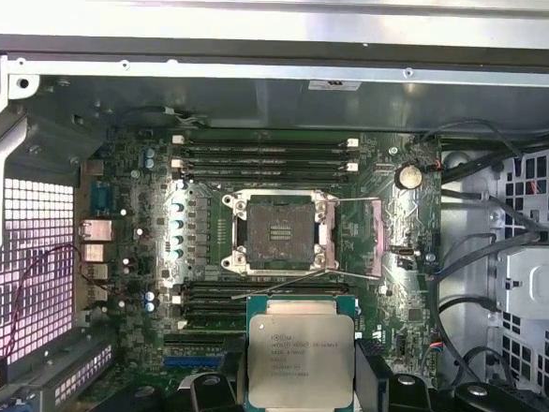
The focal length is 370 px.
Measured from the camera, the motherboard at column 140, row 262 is 0.328 metres away.
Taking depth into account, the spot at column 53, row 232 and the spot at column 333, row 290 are 0.226 metres apart.
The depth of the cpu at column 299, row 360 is 0.144 metres.
